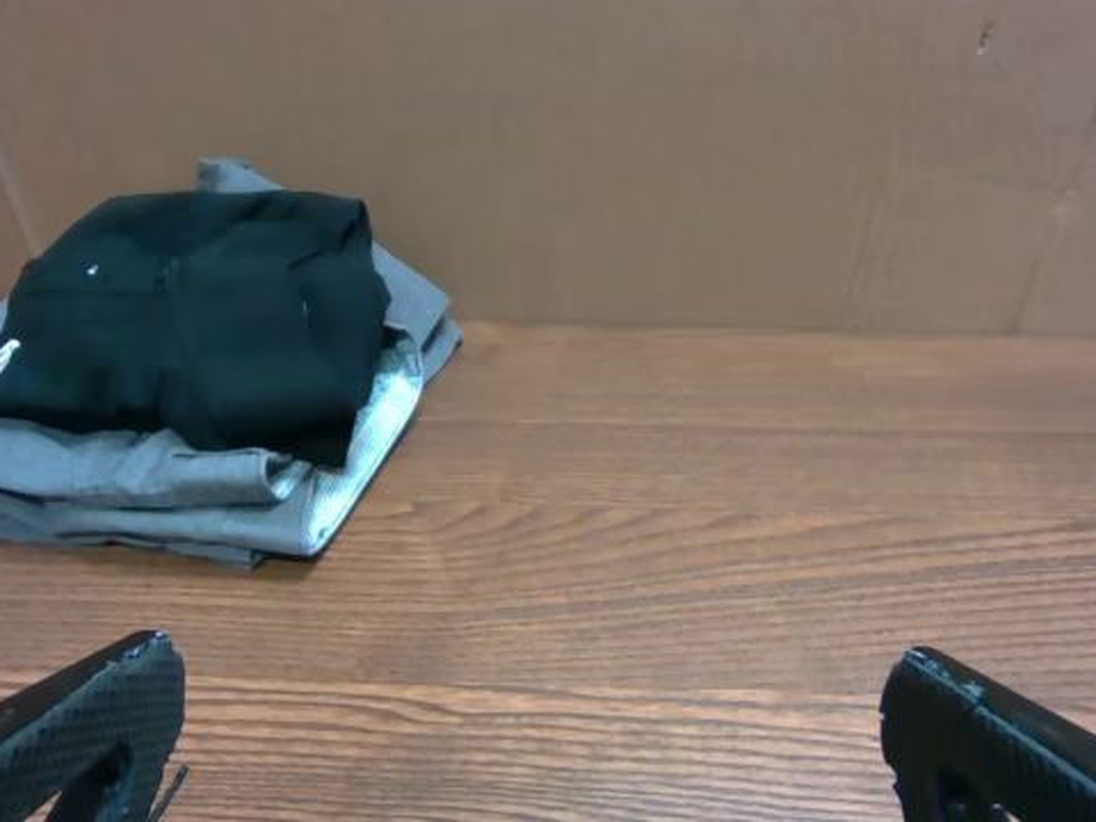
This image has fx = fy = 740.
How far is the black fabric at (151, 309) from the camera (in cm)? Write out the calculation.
True size ≈ 20.3 cm
Opposite edges: (12, 293), (382, 336)
Apparent size = √((382 - 12)² + (336 - 293)²) = 372 px
Depth = focal length · true size / apparent size = 740 · 20.3 / 372 = 40.4 cm
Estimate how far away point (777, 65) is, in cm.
50.8
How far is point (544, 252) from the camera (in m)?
0.586
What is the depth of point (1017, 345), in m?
0.587
